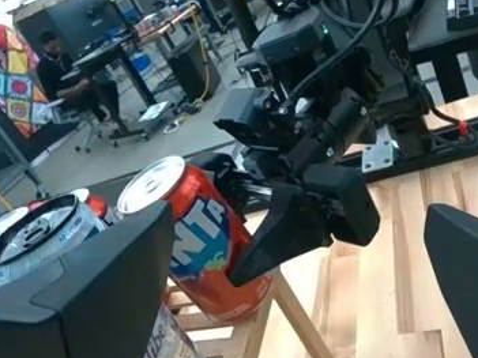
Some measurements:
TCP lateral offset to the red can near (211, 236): left by 1.7 inches
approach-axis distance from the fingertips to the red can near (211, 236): 6.5 inches
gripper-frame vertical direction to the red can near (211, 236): down
